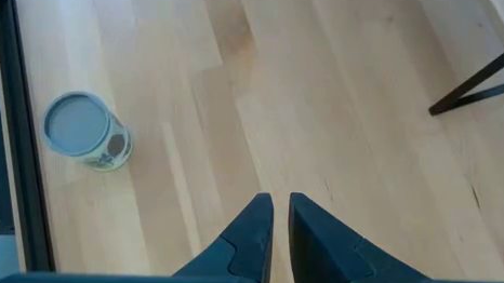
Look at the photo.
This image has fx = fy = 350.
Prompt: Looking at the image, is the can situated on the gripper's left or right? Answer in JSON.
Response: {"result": "left"}

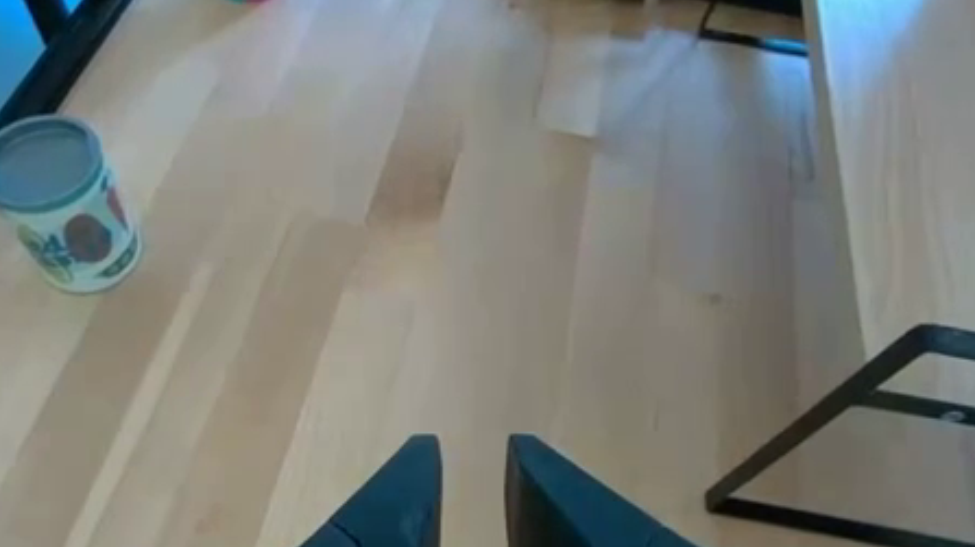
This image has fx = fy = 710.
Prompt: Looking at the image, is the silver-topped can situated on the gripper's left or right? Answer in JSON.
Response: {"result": "left"}

